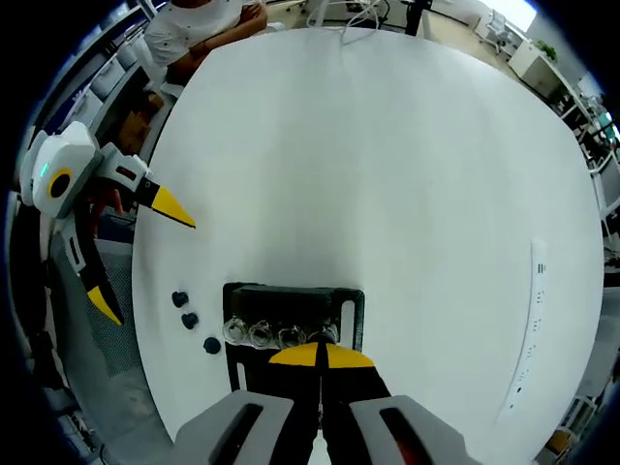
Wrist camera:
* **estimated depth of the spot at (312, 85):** 21.6 cm
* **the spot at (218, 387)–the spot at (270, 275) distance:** 15.6 cm
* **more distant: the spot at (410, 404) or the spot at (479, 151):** The spot at (479, 151)
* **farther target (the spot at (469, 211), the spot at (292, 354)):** The spot at (469, 211)
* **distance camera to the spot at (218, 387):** 17.8 cm
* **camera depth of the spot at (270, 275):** 18.9 cm
